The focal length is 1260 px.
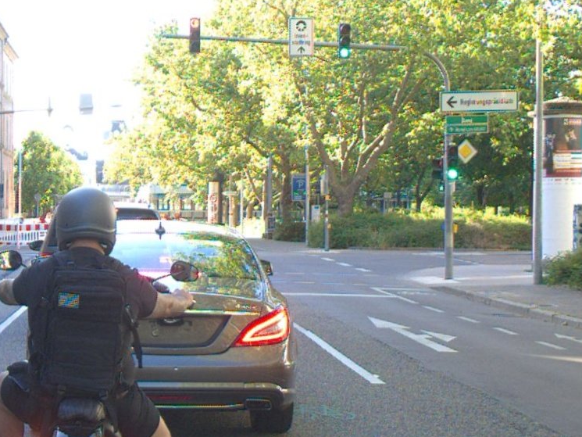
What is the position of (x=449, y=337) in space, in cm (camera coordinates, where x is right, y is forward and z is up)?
(201, 1656, -145)

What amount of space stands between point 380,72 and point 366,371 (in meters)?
46.6

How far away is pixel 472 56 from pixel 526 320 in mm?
32295

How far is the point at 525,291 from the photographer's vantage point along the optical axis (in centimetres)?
2518

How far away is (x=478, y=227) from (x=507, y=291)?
28503 millimetres

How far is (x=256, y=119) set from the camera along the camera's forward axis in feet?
230

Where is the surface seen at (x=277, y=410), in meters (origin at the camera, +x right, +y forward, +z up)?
(-0.10, 8.70, -1.26)

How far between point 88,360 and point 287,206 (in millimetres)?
73086

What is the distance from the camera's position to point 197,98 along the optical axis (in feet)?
250

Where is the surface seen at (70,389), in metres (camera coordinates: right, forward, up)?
(-0.84, 4.75, -0.62)

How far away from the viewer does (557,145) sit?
109 feet

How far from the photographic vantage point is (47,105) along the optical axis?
51274 millimetres

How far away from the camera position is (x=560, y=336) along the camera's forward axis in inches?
686

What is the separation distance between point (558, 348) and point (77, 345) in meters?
11.6

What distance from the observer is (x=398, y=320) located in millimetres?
18909

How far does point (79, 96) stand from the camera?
51.1 metres

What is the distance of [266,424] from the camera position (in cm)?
883
